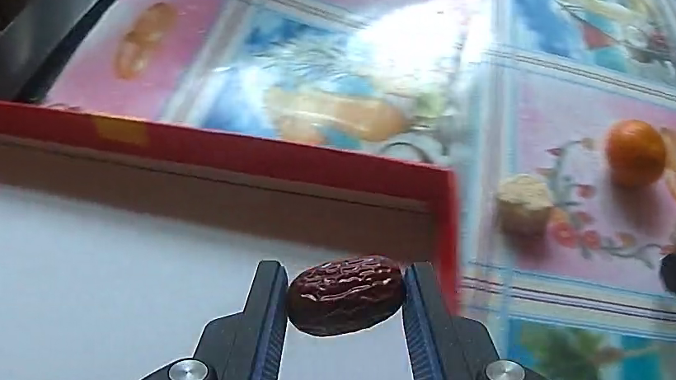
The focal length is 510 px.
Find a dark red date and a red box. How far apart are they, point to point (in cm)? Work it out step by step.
Dark red date: pixel (344, 295), depth: about 11.2 cm
Red box: pixel (183, 147), depth: about 19.7 cm
Offset across the image: about 7.3 cm
Depth offset = 19.7 - 11.2 = 8.5 cm
Distance = sqrt(offset across the image^2 + depth offset^2) = sqrt(7.3^2 + 8.5^2) = 11.2 cm
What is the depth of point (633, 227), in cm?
20.9
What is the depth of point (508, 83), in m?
0.27
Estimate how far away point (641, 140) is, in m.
0.21
